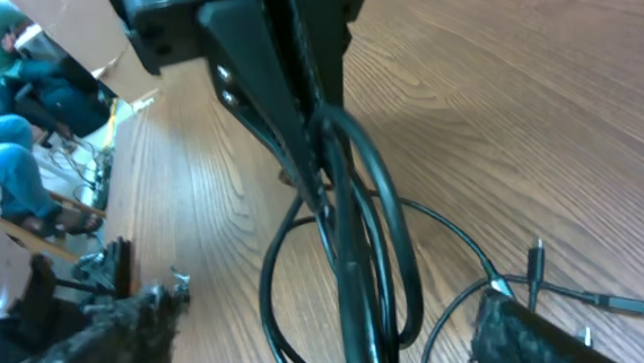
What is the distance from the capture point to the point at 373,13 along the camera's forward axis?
631 millimetres

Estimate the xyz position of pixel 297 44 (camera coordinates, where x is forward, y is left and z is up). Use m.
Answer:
(0.130, 0.009, 0.049)

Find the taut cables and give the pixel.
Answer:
(357, 248)

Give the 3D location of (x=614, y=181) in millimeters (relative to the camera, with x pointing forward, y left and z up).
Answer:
(307, -252, 0)

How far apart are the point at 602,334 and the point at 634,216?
0.100 metres

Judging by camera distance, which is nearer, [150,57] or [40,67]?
[150,57]

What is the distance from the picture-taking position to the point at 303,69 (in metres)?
0.133

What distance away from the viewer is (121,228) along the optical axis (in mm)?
613

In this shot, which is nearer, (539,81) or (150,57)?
(150,57)

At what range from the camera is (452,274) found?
32.7cm

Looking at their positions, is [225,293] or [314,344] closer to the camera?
[314,344]

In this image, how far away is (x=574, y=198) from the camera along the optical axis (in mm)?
314

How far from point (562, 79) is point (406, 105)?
174 millimetres

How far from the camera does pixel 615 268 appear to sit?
27.4cm

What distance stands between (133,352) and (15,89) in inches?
141.85

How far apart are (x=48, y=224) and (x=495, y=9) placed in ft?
7.259

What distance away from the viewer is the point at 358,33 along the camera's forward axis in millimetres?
617

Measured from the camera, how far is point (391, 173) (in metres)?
0.420
